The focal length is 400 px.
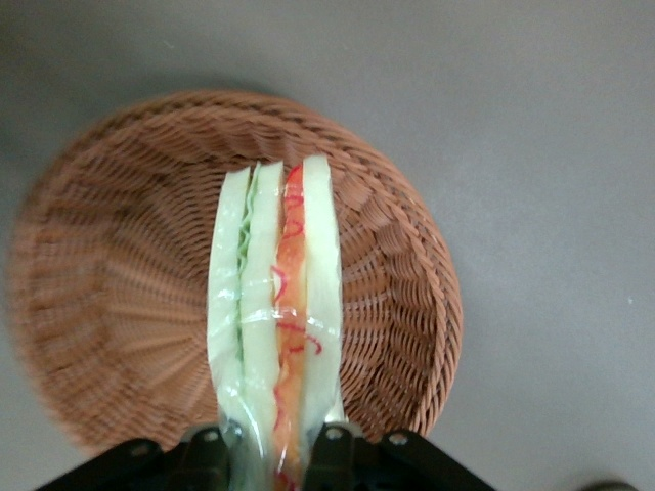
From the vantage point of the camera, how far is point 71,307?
0.281 metres

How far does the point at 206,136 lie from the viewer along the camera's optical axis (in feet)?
0.787

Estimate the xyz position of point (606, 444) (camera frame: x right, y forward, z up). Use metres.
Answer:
(0.224, 0.321, -0.158)

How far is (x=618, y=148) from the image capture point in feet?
0.871

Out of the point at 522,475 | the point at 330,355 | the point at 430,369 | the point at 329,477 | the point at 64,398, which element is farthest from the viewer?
the point at 522,475

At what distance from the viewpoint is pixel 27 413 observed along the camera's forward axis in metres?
0.336

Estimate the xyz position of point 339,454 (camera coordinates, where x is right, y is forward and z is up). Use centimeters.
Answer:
(0.2, 9.8, -5.1)

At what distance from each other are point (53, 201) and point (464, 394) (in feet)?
1.049

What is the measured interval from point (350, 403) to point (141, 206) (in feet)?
0.693

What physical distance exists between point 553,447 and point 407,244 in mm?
232

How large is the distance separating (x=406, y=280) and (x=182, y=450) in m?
0.183

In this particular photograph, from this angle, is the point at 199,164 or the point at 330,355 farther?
the point at 199,164

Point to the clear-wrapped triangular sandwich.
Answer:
(274, 339)

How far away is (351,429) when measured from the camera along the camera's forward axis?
11.1cm

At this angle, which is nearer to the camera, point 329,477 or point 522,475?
point 329,477

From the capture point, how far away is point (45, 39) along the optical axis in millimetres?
263

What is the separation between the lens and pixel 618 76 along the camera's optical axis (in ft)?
0.835

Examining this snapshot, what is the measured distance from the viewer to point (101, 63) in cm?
26.5
